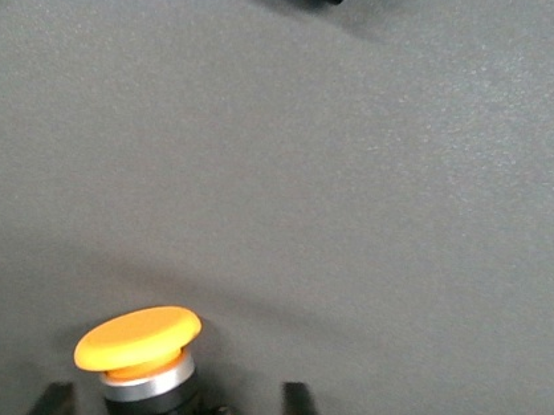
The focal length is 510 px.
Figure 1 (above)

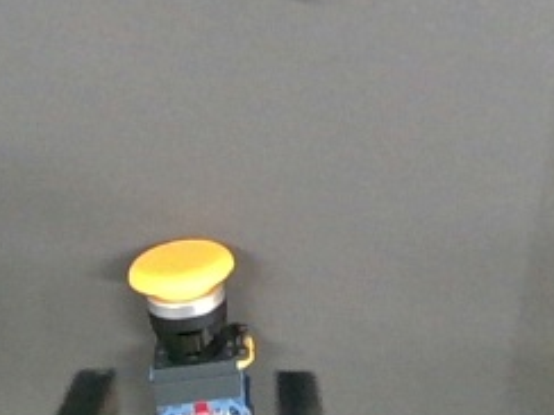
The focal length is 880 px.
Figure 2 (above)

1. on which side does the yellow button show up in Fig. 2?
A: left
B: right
A: left
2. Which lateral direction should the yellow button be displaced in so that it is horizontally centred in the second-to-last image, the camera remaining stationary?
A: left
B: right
B: right
